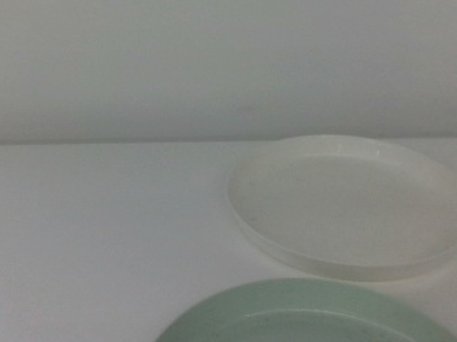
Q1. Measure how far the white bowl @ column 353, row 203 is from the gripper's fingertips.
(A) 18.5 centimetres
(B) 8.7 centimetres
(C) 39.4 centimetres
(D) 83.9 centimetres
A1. (C) 39.4 centimetres

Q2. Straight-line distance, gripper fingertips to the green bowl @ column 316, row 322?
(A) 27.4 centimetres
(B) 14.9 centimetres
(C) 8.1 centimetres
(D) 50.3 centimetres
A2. (A) 27.4 centimetres

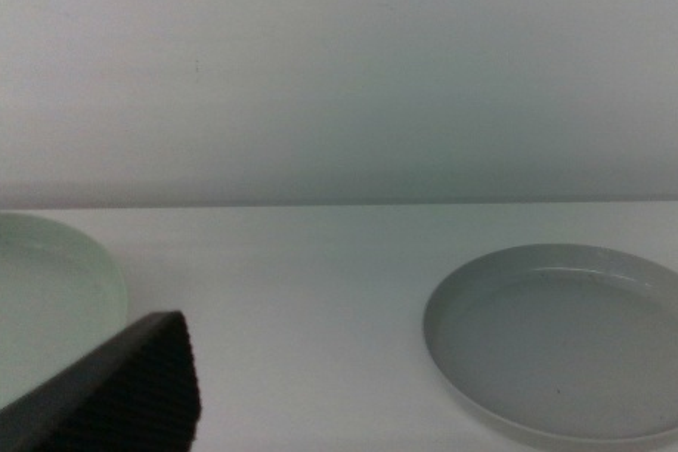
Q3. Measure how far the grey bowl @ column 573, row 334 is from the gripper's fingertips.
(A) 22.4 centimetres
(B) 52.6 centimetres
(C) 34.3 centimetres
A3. (C) 34.3 centimetres

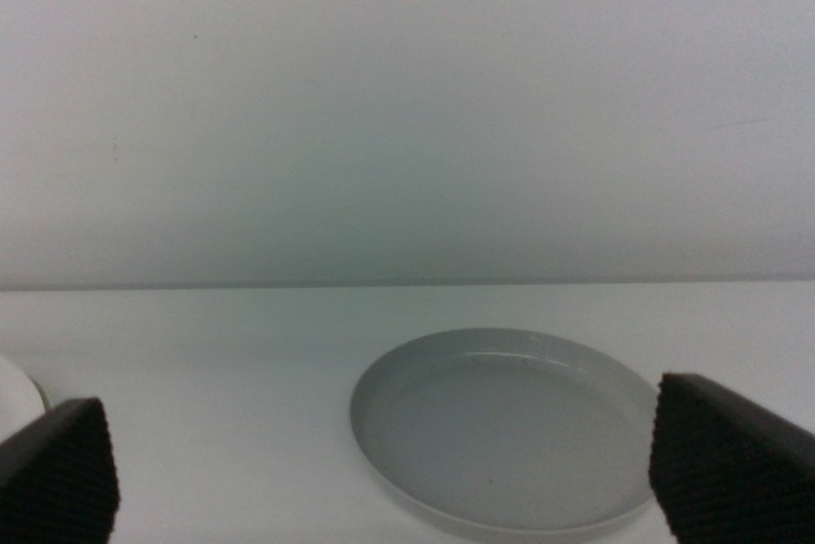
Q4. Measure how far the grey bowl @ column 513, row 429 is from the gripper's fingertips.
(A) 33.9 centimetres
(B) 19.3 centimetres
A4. (A) 33.9 centimetres

